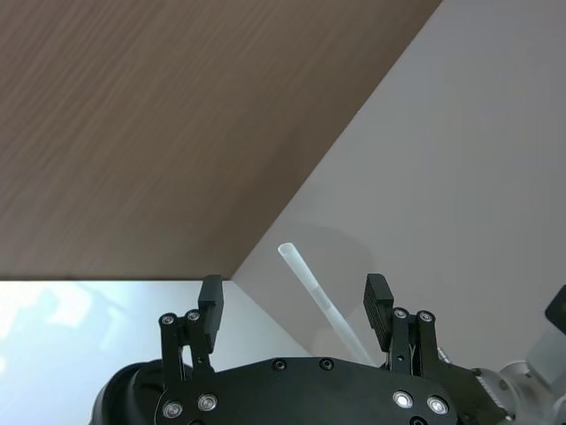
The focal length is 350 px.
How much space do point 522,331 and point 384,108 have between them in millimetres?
499

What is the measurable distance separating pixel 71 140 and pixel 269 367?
0.283 m

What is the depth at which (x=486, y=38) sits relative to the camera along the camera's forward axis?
674 mm

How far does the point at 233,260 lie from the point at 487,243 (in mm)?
509

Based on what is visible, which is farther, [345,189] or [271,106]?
[345,189]

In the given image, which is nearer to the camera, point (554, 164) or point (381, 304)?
point (381, 304)

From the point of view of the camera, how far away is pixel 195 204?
51.1 centimetres

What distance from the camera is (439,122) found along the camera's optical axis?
70.0cm

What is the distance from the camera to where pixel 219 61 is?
37.5 centimetres

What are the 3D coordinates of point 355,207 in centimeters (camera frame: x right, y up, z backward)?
(15.5, 1.4, -74.2)

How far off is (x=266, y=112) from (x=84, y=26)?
0.272 m

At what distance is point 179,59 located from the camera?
337 mm

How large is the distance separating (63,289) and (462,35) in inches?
31.79

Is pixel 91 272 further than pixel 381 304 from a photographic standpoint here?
Yes

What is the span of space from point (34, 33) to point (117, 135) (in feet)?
0.364

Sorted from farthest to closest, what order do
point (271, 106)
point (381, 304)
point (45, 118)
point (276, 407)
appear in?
1. point (271, 106)
2. point (45, 118)
3. point (381, 304)
4. point (276, 407)

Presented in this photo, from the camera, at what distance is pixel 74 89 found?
0.922ft

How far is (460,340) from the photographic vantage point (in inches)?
26.44

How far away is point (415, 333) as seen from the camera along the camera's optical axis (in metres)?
0.153

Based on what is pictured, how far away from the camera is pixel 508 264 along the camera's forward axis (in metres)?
0.643

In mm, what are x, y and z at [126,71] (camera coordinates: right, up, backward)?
(-137, 126, -305)

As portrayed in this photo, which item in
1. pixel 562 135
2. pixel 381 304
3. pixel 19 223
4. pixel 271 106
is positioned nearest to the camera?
pixel 381 304

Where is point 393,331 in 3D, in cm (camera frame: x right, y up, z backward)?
(4.9, -5.2, -15.2)
